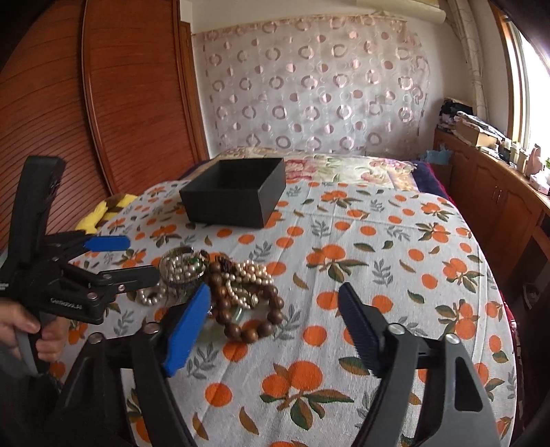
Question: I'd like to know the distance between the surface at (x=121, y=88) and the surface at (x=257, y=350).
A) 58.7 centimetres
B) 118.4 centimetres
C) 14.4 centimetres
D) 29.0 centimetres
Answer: B

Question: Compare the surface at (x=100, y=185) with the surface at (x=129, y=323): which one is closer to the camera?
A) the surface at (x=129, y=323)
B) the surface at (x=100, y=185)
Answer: A

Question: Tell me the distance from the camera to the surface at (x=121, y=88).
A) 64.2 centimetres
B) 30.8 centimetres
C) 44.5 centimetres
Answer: A

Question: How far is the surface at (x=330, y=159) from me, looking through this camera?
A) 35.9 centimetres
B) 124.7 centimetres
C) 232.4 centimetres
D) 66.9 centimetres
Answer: B

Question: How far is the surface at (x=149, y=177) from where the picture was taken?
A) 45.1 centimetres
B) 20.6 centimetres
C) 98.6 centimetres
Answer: C

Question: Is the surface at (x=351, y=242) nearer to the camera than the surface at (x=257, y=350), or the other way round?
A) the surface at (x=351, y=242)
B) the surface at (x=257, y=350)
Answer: B

